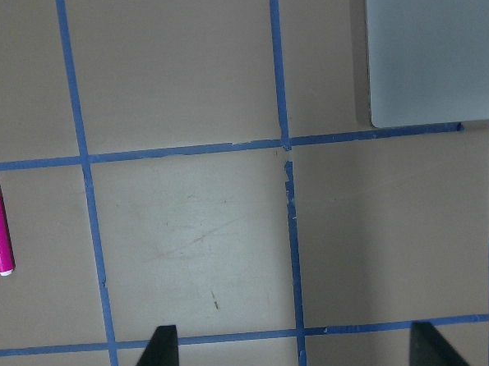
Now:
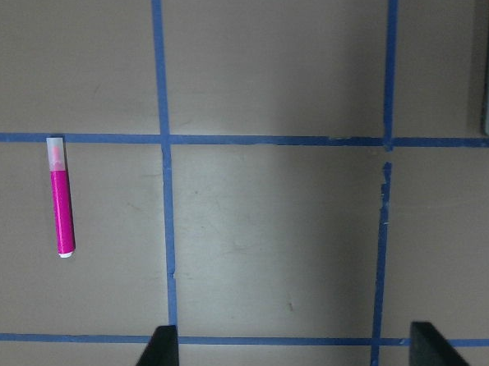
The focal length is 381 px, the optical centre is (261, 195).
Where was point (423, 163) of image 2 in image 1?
[321, 159]
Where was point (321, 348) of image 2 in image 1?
[251, 343]
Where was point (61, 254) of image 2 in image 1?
[1, 273]
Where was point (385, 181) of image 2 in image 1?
[288, 179]
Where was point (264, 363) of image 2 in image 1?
[199, 362]
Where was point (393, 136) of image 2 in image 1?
[290, 137]
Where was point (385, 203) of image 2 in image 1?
[291, 199]
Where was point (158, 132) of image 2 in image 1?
[77, 154]
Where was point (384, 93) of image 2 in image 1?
[275, 100]
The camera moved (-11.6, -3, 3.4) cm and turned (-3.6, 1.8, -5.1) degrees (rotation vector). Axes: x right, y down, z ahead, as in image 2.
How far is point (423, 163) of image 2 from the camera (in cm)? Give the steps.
In image 1: (321, 159)
Lens distortion: small
Corrected for the turn = (321, 159) rotated by (3.6, -1.8, 5.1) degrees = (313, 140)
Disparity in x = 313 - 423 = -110 px
Pixels from centre = 313 - 261 = 52 px
Depth = (focal length × move right - pixels from centre × move ahead) / disparity = (381 × (-11.6) - 52 × 3.4) / (-110) = (-4419.6 - 176.8) / (-110) = -4596.4 / (-110) = 41.8 cm
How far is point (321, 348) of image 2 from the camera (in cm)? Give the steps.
In image 1: (251, 343)
Lens distortion: small
Corrected for the turn = (251, 343) rotated by (3.6, -1.8, 5.1) degrees = (228, 314)
Disparity in x = 228 - 321 = -93 px
Pixels from centre = 228 - 261 = -33 px
Depth = (focal length × move right - pixels from centre × move ahead) / disparity = (381 × (-11.6) - (-33) × 3.4) / (-93) = (-4419.6 - (-112.2)) / (-93) = -4307.4 / (-93) = 46.3 cm
